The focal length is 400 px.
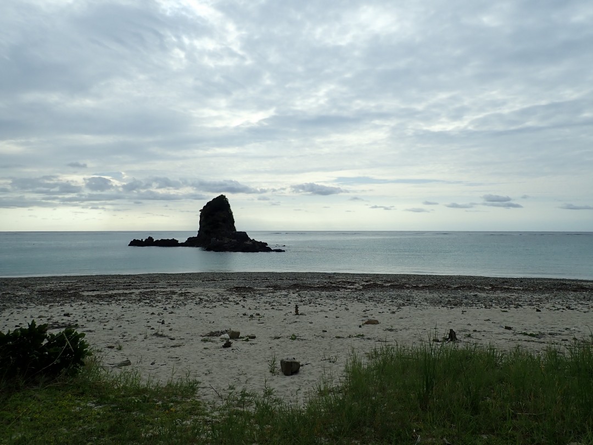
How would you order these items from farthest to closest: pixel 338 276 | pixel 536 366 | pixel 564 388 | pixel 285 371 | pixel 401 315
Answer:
1. pixel 338 276
2. pixel 401 315
3. pixel 285 371
4. pixel 536 366
5. pixel 564 388

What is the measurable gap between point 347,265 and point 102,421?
47436 mm

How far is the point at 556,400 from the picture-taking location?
5266mm

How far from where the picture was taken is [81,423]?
206 inches

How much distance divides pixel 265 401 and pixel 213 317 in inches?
351

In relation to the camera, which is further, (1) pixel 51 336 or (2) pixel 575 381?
(1) pixel 51 336

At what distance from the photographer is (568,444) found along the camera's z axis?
4.53 m

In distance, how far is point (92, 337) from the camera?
11.5 meters

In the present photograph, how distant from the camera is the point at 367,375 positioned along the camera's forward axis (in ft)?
22.1

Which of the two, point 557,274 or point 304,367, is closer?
point 304,367

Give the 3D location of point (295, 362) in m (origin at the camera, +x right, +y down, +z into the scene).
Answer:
(-0.03, 2.84, 8.00)

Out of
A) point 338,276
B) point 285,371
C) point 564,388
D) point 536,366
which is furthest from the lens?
point 338,276

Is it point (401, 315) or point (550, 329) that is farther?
point (401, 315)

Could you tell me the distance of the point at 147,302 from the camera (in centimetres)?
1917

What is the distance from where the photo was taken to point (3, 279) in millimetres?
34062

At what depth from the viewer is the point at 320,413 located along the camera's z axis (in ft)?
17.6

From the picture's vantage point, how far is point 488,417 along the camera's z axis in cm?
518

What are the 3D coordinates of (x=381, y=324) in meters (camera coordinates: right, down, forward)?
(2.85, 3.45, 13.30)

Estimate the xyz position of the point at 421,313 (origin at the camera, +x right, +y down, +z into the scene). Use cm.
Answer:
(496, 363, 1570)

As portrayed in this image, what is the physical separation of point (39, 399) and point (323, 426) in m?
4.21

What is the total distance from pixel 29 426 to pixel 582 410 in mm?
7019

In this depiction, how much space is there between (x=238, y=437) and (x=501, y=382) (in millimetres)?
4186

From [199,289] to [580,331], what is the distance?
777 inches
